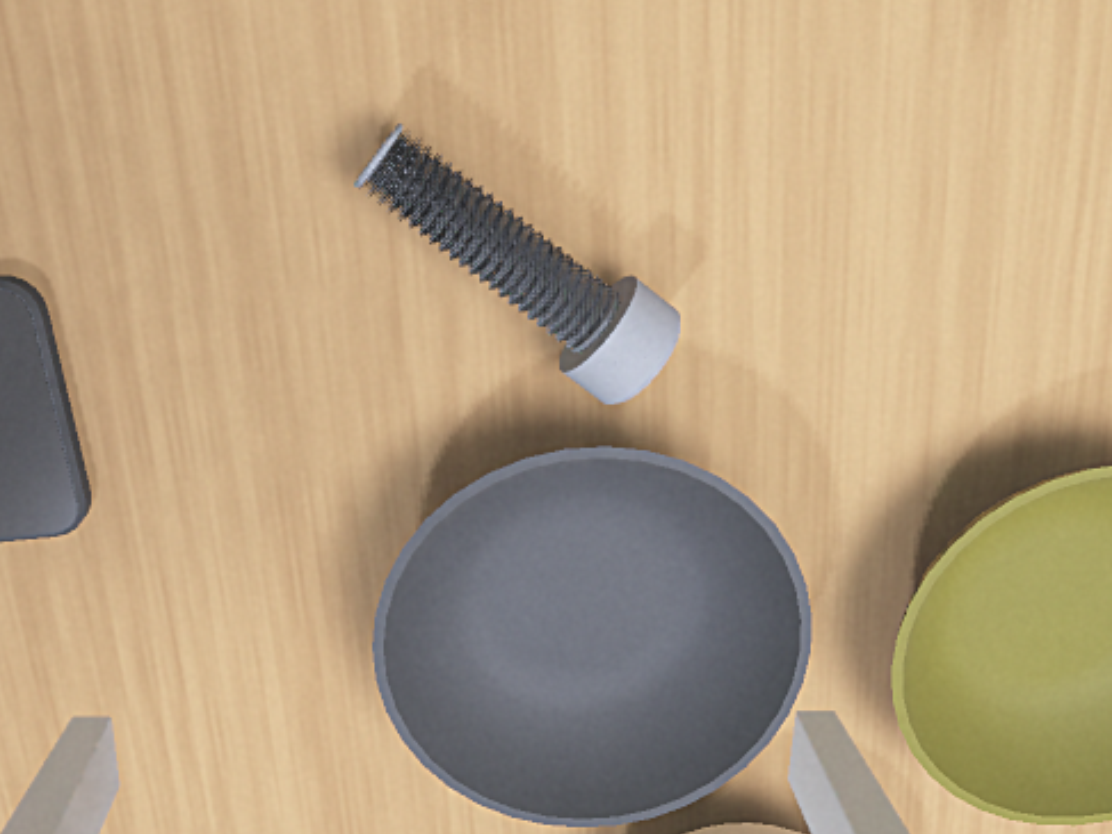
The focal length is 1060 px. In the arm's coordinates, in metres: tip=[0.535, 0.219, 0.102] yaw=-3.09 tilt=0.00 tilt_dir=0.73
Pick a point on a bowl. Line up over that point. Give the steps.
Bowl: pixel (592, 636)
Where the gripper would land: (457, 403)
Error right in the picture ≈ 0.040 m
Error up in the picture ≈ -0.072 m
Picture right, in the arm's axes = (cos(yaw), sin(yaw)) = (cos(-3.09), sin(-3.09)) = (-0.999, -0.052)
Picture up, in the arm's axes = (-sin(yaw), cos(yaw)) = (0.052, -0.999)
Move = error right × picture right + error up × picture up = 0.040 × (-0.999, -0.052) + (-0.072) × (0.052, -0.999) = (-0.044, 0.070) m
Target = tip + move = (0.535, 0.219) + (-0.044, 0.070) = (0.491, 0.289) m
Length of the move = √((-0.044)² + 0.070²) = 0.083 m
Lined up already (within 0.02 m)? 0.083 ≥ 0.02, so no
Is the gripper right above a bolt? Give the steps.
Bolt: pixel (530, 273)
Where the gripper would land: (457, 403)
Error right in the picture ≈ 0.018 m
Error up in the picture ≈ 0.043 m
Picture right, in the arm's axes = (cos(yaw), sin(yaw)) = (cos(-3.09), sin(-3.09)) = (-0.999, -0.052)
Picture up, in the arm's axes = (-sin(yaw), cos(yaw)) = (0.052, -0.999)
Move = error right × picture right + error up × picture up = 0.018 × (-0.999, -0.052) + 0.043 × (0.052, -0.999) = (-0.016, -0.044) m
Target = tip + move = (0.535, 0.219) + (-0.016, -0.044) = (0.519, 0.175) m
Length of the move = √((-0.016)² + (-0.044)²) = 0.047 m
Lined up (within 0.02 m)? 0.047 ≥ 0.02, so no
